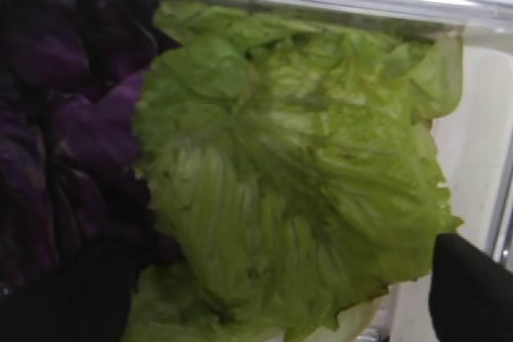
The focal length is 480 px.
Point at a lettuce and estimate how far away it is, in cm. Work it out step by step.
Position in the image: (290, 169)
Edges: (151, 193), (450, 211)
Size in the image = √((450 - 151)² + (211 - 193)²) = 300 px
True size ≈ 8.7 cm
Depth = focal length × true size / size in the image = 480 × 8.7 / 300 = 13.9 cm
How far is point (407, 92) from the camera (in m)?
0.137
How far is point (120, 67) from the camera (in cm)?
13.9
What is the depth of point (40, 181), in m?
0.142
